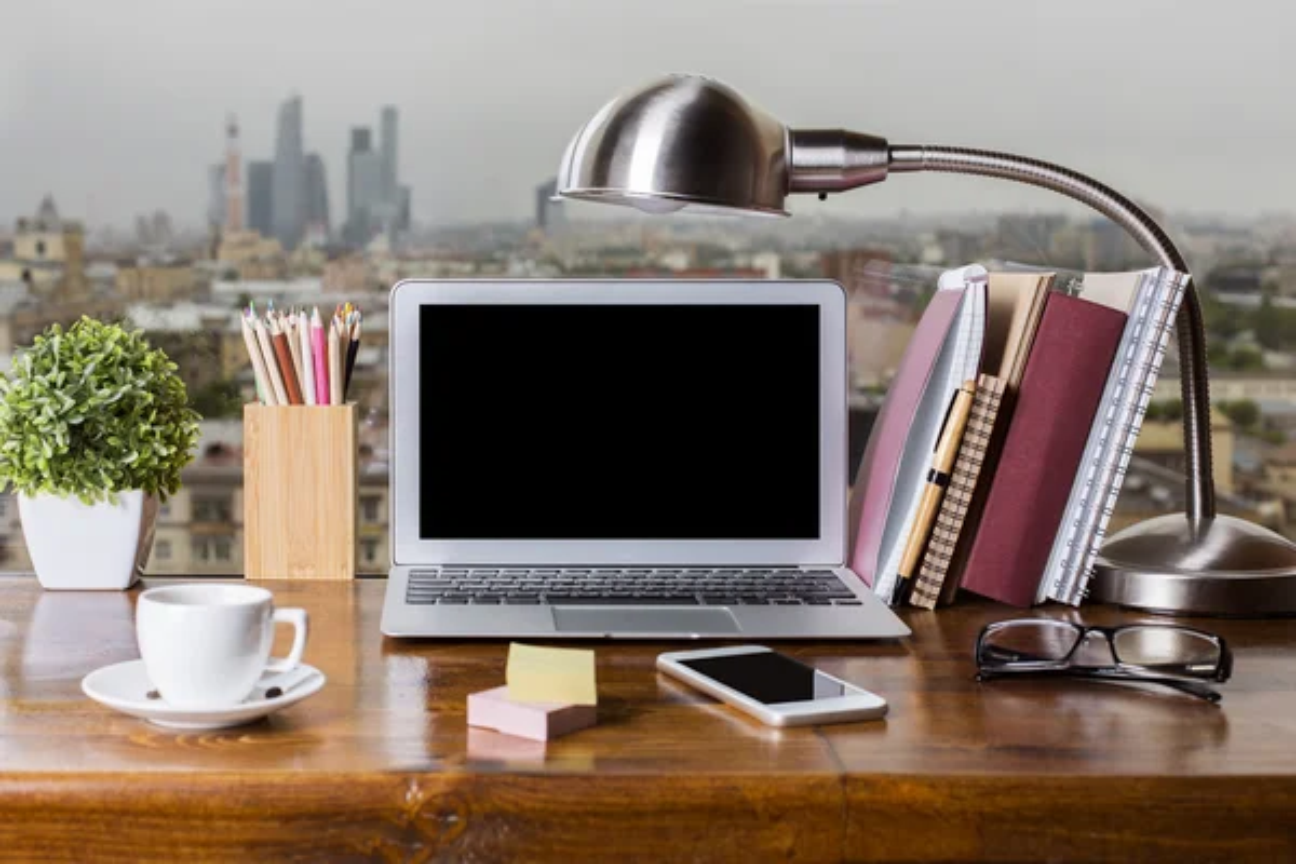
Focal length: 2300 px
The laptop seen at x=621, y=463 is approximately 1.0 ft in width.
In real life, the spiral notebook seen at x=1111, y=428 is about 0.7 ft long.
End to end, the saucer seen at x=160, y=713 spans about 0.4 ft.
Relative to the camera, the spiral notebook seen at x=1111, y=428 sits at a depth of 4.9 ft.
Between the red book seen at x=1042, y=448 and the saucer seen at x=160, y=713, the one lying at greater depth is the red book.
